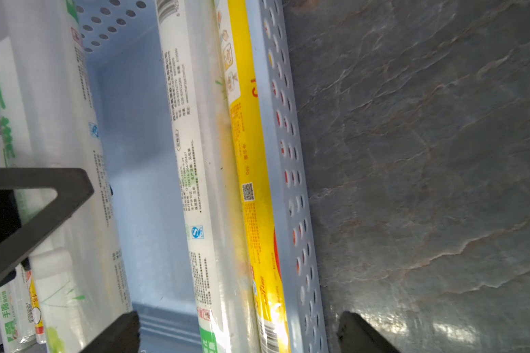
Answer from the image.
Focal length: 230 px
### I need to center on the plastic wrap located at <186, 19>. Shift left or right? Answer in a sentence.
To grasp the plastic wrap located at <186, 19>, the jaws have to slide left.

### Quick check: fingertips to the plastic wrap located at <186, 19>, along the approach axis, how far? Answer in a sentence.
Along the gripper's pointing direction, the plastic wrap located at <186, 19> lies ahead of the fingertips by 12.1 cm.

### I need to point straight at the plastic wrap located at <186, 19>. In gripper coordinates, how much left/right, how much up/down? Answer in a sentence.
The sideways and vertical offset from the gripper's axis to the plastic wrap located at <186, 19> is 3.4 cm left and 11.9 cm up.

